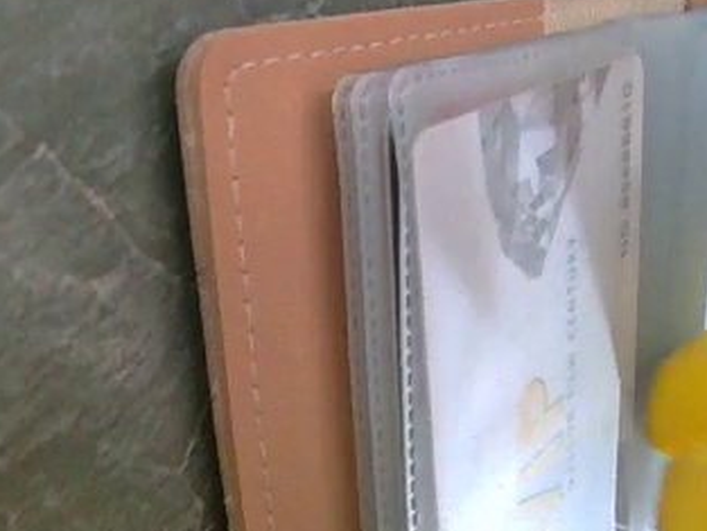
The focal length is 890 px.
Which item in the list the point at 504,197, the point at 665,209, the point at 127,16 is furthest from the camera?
the point at 665,209

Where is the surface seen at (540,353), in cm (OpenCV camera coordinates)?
(2.4, 1.1, 11.2)

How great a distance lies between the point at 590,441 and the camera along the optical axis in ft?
0.414

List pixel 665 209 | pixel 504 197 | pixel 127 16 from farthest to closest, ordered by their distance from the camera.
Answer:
1. pixel 665 209
2. pixel 504 197
3. pixel 127 16

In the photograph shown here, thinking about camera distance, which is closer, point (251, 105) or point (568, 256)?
point (251, 105)

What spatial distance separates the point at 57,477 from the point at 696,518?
8.2cm

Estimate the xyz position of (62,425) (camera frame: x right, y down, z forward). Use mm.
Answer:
(-25, 14, 78)

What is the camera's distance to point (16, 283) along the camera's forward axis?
7.3 centimetres

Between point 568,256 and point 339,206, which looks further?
point 568,256

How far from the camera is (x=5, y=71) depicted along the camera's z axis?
0.069 metres

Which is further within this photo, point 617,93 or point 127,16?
point 617,93

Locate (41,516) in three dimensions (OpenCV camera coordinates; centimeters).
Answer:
(-2.7, 2.2, 7.8)

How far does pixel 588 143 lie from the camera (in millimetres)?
113

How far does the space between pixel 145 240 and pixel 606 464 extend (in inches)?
3.25

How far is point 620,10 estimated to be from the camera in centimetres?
13.2

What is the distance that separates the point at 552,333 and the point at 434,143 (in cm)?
3.6

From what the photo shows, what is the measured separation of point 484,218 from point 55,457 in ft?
0.165

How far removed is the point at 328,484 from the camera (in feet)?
0.309

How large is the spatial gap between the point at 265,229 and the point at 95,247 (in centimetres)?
1.5

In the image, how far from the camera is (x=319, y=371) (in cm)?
9.0

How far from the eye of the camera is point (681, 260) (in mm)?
140

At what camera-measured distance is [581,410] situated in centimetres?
12.3
